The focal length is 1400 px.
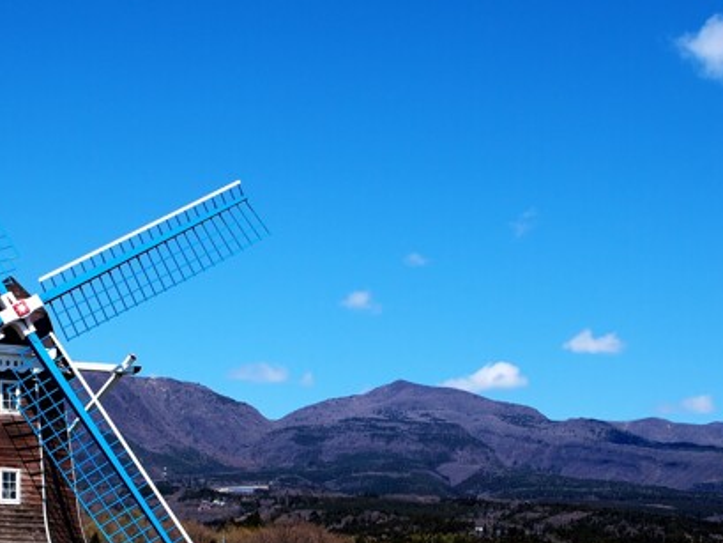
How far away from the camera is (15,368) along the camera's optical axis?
38.9 meters

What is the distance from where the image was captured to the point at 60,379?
3846 cm

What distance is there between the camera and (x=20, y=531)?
1509 inches

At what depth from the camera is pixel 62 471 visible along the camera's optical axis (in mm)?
39456

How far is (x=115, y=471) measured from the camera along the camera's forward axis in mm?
38817

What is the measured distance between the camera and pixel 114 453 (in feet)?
126

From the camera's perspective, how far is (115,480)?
38958 millimetres

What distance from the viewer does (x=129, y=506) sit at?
3869 cm

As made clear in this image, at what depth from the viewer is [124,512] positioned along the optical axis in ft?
128

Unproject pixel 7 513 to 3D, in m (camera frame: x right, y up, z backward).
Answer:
(-9.82, -6.73, -38.27)
